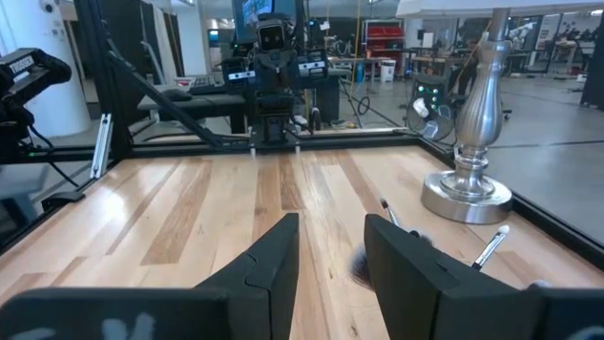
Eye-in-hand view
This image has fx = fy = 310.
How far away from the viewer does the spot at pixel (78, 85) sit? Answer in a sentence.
The depth is 3528 mm.
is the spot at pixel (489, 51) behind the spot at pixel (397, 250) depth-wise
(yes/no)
yes
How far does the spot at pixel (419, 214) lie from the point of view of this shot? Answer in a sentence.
Its depth is about 461 mm.
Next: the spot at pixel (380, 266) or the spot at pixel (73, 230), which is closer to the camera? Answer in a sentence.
Pretty sure it's the spot at pixel (380, 266).
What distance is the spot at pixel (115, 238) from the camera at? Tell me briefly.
About 418 mm from the camera.
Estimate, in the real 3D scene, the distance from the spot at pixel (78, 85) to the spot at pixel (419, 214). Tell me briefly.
Around 4240 mm.
